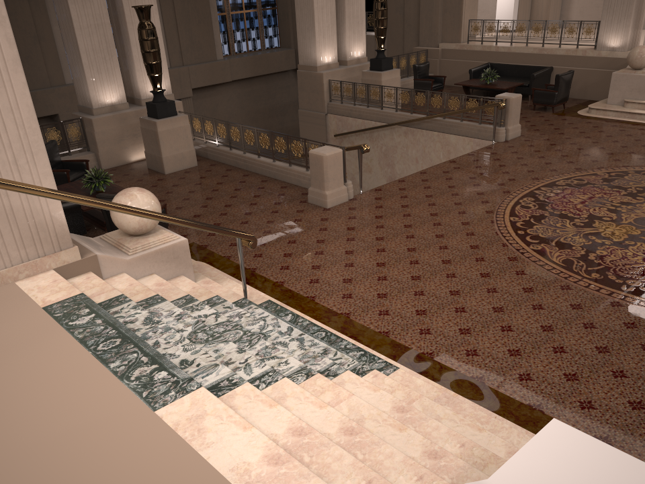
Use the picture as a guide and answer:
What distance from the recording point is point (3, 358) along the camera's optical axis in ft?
12.9

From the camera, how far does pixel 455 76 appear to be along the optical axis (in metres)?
17.6

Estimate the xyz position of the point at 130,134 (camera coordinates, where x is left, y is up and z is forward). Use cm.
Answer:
(378, 211, 1193)

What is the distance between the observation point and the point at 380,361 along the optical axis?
505cm

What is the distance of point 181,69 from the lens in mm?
19596

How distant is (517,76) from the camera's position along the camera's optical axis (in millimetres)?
16068

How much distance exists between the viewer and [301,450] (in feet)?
10.4

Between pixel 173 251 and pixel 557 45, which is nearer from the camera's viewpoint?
pixel 173 251

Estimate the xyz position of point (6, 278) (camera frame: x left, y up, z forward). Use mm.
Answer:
(2670, -309, 4972)

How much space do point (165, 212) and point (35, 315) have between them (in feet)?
12.4

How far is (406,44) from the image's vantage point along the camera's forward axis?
62.2 ft

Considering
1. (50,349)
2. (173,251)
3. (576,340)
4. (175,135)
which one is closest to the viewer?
(50,349)

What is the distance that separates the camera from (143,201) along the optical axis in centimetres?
590

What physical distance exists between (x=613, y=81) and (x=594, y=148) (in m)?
3.33

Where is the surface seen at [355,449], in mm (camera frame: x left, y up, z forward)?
(-189, -1195, 3319)

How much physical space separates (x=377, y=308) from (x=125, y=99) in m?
8.11

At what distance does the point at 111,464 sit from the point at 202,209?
21.7ft

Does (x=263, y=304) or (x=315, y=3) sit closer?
(x=263, y=304)

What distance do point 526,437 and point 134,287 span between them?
356cm

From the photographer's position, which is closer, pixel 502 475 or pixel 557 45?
pixel 502 475

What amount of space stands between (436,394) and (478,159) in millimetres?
7103

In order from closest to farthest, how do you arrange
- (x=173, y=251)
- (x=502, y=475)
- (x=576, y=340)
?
(x=502, y=475), (x=576, y=340), (x=173, y=251)

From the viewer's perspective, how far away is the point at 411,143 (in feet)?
44.4
